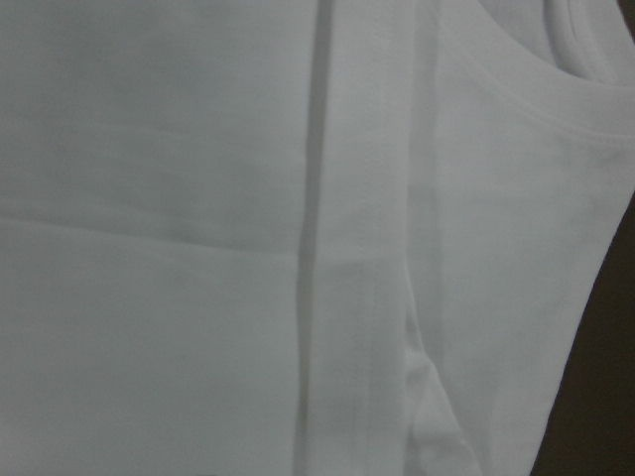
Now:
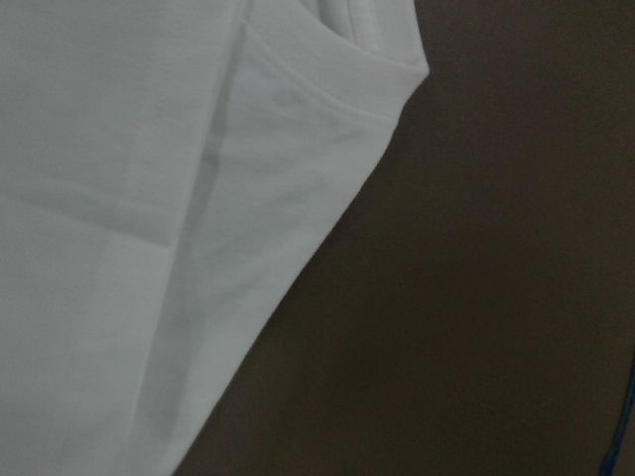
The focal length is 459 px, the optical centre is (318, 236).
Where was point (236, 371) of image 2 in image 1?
[554, 384]
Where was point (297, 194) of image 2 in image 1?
[576, 218]
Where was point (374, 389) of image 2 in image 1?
out of view
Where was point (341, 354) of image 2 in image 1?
out of view
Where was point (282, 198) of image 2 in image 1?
[565, 224]
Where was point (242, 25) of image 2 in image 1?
[508, 88]
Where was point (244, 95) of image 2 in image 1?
[520, 144]
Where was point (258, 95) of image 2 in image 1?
[530, 142]
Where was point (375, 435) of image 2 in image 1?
out of view
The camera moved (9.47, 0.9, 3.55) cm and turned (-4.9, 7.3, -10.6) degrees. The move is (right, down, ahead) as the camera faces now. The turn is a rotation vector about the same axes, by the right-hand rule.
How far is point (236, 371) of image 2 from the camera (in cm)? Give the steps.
In image 1: (554, 384)
Lens distortion: small
With the camera's turn undone = (554, 384) rotated by (4.9, -7.3, 10.6) degrees = (455, 368)
Shift in x = 455 - 236 = 219 px
Pixels from centre = 455 - 318 = 137 px
Depth = (focal length · move right - pixels from centre · move ahead) / shift = (459 · 9.47 - 137 · 3.55) / 219 = (4346.73 - 486.35) / 219 = 3860.38 / 219 = 17.6 cm
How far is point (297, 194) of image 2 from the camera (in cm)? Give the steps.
In image 1: (576, 218)
Lens distortion: small
With the camera's turn undone = (576, 218) rotated by (4.9, -7.3, 10.6) degrees = (507, 221)
Shift in x = 507 - 297 = 210 px
Pixels from centre = 507 - 318 = 189 px
Depth = (focal length · move right - pixels from centre · move ahead) / shift = (459 · 9.47 - 189 · 3.55) / 210 = (4346.73 - 670.95) / 210 = 3675.78 / 210 = 17.5 cm
